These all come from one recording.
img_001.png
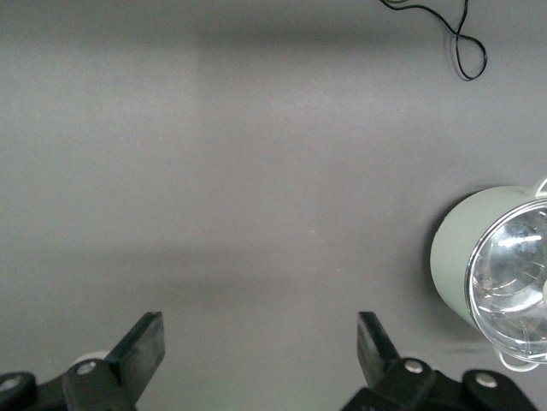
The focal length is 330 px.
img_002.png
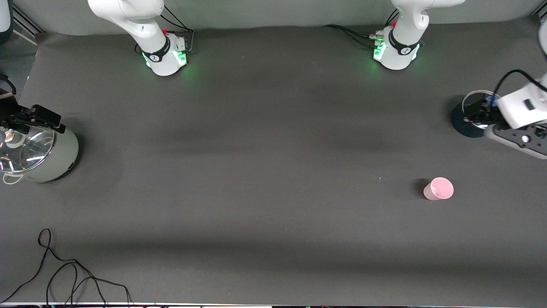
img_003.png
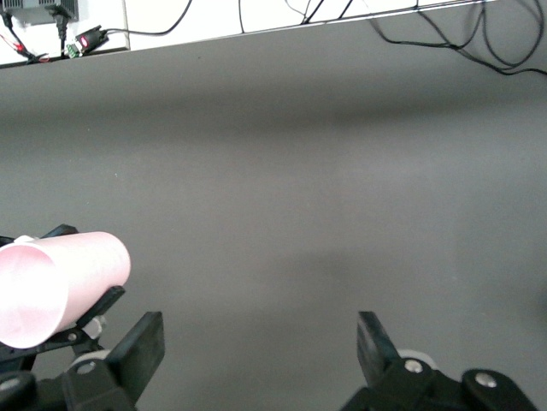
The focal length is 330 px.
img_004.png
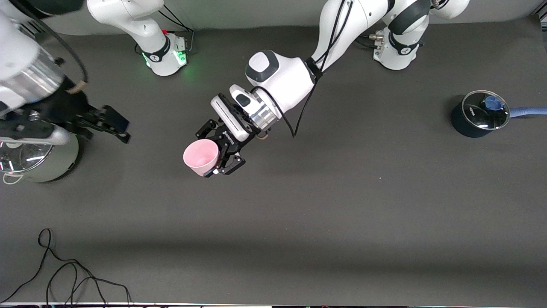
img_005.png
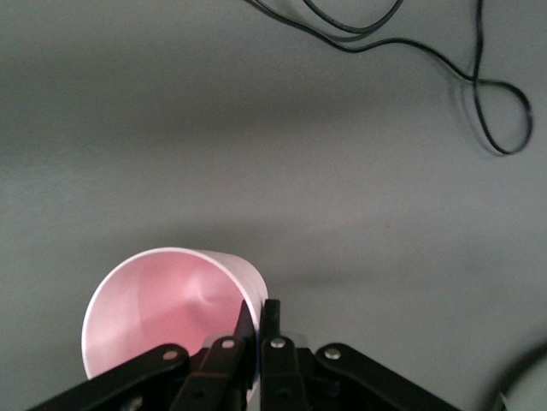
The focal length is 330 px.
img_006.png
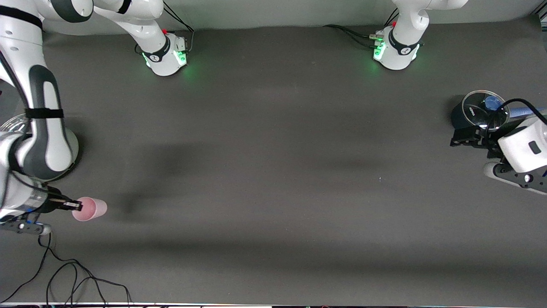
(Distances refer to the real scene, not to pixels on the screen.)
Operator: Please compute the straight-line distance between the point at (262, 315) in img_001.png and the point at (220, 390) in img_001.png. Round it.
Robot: 18 cm
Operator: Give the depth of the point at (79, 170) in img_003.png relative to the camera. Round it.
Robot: 68 cm
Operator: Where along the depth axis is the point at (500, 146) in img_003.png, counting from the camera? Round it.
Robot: 61 cm
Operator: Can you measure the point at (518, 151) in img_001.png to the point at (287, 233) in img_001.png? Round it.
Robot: 43 cm
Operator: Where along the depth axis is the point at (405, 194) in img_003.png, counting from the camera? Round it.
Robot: 63 cm
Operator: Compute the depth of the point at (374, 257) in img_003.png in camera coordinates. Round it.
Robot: 63 cm
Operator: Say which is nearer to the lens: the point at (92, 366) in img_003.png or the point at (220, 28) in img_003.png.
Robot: the point at (92, 366) in img_003.png
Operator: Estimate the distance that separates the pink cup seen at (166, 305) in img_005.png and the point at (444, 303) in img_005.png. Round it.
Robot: 26 cm
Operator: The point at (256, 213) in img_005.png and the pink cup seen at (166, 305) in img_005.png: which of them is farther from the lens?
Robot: the point at (256, 213) in img_005.png
